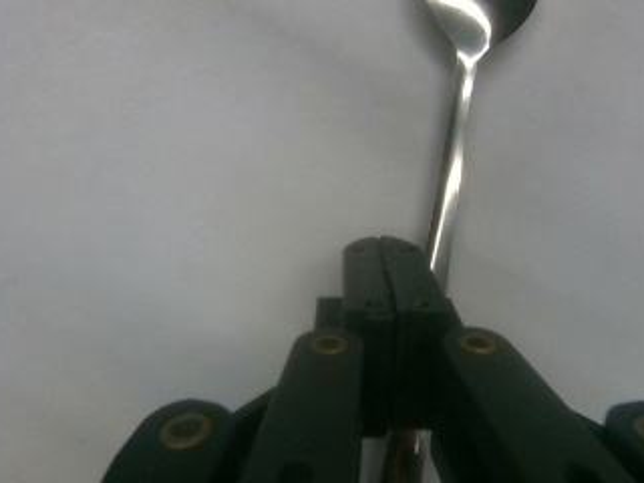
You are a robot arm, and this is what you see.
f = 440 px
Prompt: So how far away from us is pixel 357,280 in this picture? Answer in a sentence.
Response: The depth is 8.3 cm.

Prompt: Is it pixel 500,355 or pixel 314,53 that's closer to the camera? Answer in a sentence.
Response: I'd say pixel 500,355.

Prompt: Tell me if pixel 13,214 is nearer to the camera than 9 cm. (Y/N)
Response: N

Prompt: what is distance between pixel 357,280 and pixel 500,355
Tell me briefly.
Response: Estimated: 2.9 cm.

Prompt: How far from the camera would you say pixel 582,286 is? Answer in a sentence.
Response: I'd estimate 11.7 cm.

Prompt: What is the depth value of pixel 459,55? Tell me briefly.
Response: 12.3 cm or so.

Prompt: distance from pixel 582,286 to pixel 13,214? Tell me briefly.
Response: Roughly 15.3 cm in a straight line.

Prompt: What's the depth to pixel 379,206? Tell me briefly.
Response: 11.9 cm, roughly.

